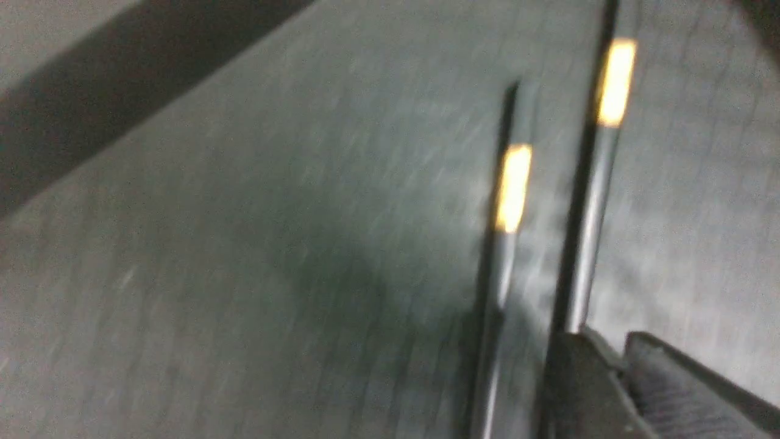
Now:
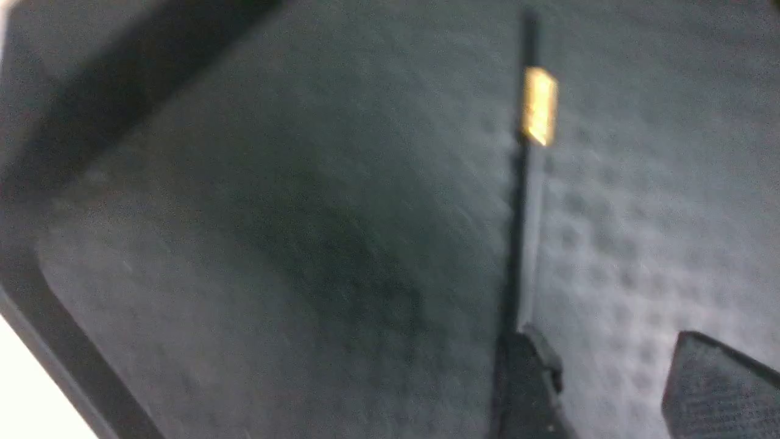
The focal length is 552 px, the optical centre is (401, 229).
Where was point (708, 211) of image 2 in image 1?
[708, 308]
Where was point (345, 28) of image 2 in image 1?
[302, 93]
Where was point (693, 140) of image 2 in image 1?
[689, 227]
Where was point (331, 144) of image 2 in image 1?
[281, 220]
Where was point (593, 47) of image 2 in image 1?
[577, 122]
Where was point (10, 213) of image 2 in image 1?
out of view
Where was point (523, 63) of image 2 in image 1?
[499, 137]
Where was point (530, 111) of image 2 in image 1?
[507, 189]
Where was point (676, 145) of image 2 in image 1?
[670, 232]
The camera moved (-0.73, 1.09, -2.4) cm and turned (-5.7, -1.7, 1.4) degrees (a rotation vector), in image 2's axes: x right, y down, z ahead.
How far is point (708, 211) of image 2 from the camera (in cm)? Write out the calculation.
Match in image 1: (708, 308)
Lens distortion: small
With the camera's turn undone = (708, 308) rotated by (5.7, 1.7, -1.4) degrees = (728, 246)
Shift in y = 246 - 211 = 35 px
Pixels from centre = 246 - 229 = 17 px
Depth = (focal length * move down - pixels from centre * move ahead) / shift = (552 * 1.09 - 17 * (-2.4)) / 35 = (601.68 - (-40.8)) / 35 = 642.48 / 35 = 18.4 cm
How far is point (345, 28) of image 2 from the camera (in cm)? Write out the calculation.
Match in image 1: (302, 93)
Lens distortion: small
With the camera's turn undone = (302, 93) rotated by (5.7, 1.7, -1.4) degrees = (312, 36)
Shift in x = 312 - 345 = -33 px
Pixels from centre = 312 - 401 = -89 px
Depth = (focal length * move right - pixels from centre * move ahead) / shift = (552 * (-0.73) - (-89) * (-2.4)) / (-33) = (-402.96 - 213.6) / (-33) = -616.56 / (-33) = 18.7 cm
